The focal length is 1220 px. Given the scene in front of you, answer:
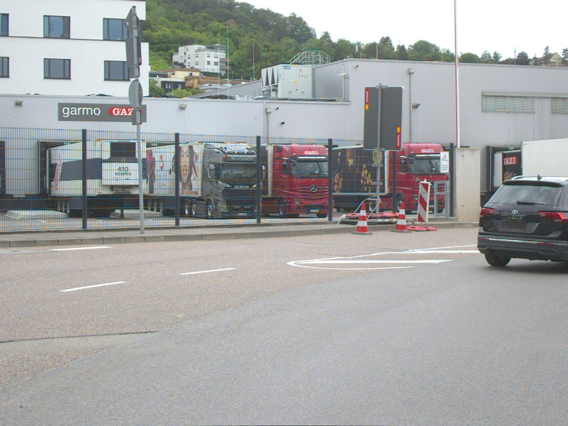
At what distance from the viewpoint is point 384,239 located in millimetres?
27275

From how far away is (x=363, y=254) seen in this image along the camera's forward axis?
23.2m

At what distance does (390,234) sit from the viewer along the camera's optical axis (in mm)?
28926

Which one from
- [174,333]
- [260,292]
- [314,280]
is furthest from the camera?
[314,280]

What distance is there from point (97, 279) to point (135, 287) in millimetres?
992

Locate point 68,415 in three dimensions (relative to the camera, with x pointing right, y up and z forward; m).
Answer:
(-1.39, -1.29, 7.83)

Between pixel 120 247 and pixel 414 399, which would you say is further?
pixel 120 247

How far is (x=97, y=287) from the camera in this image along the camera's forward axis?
1562cm

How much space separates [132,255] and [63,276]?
398 cm

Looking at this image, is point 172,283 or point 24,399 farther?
point 172,283

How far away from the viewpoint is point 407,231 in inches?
1180

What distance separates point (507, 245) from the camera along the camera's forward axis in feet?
65.9

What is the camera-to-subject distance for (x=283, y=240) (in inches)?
1016

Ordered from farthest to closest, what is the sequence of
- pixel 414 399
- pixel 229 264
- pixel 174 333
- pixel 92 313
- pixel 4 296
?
1. pixel 229 264
2. pixel 4 296
3. pixel 92 313
4. pixel 174 333
5. pixel 414 399

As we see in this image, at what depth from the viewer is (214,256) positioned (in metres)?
21.4

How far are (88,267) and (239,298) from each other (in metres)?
4.18

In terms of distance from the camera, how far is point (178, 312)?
1348cm

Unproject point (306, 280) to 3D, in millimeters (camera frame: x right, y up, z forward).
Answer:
(326, -981, 17797)

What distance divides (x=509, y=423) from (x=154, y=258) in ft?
41.5

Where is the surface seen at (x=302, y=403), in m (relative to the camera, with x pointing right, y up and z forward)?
(0.13, -1.34, 8.63)

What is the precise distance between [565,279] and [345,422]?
1200cm

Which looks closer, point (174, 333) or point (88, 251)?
point (174, 333)

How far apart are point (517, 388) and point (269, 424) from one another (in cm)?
262
